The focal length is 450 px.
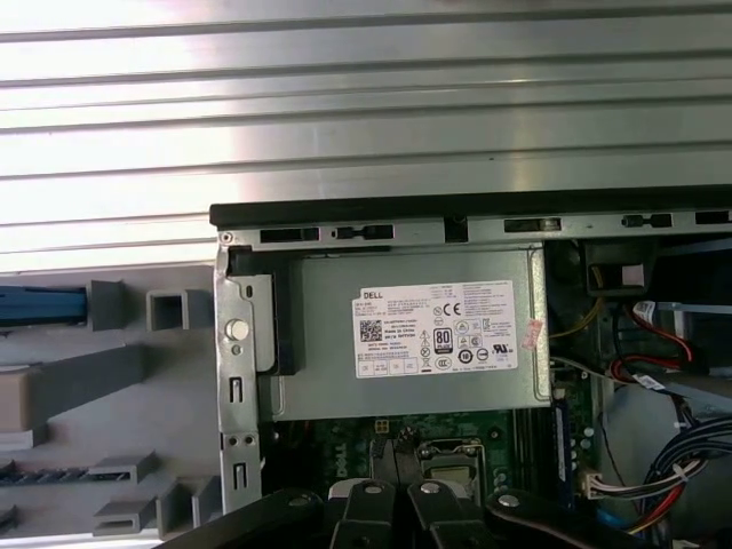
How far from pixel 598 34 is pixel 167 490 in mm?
509

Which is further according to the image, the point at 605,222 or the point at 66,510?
the point at 66,510

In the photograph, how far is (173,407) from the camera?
0.36 metres

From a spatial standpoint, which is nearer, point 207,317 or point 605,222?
point 605,222

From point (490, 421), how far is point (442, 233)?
20.8 centimetres

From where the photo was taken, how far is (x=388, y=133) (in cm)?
37.6

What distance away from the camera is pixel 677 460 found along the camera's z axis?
0.31 m

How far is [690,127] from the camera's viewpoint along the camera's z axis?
1.245ft

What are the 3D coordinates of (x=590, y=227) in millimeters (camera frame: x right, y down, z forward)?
(104, -24, 209)

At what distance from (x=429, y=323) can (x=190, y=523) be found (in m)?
0.26

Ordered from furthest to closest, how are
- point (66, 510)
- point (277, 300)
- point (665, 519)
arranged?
point (66, 510) > point (665, 519) > point (277, 300)

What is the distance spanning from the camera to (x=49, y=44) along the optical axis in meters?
0.37

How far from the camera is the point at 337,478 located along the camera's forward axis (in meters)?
0.35

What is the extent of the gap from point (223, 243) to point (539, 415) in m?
0.28

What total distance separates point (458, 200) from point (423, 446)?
0.22 m

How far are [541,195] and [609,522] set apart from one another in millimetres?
271

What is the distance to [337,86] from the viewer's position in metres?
0.38

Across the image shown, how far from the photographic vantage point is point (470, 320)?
0.707 feet

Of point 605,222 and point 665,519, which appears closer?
point 605,222

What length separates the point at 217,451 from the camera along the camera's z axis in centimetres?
36.2

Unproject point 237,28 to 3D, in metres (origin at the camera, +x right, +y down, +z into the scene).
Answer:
(-0.108, -0.211, 0.376)

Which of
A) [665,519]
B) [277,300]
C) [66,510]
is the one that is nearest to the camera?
[277,300]

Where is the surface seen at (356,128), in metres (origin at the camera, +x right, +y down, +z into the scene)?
(-0.008, -0.126, 0.376)
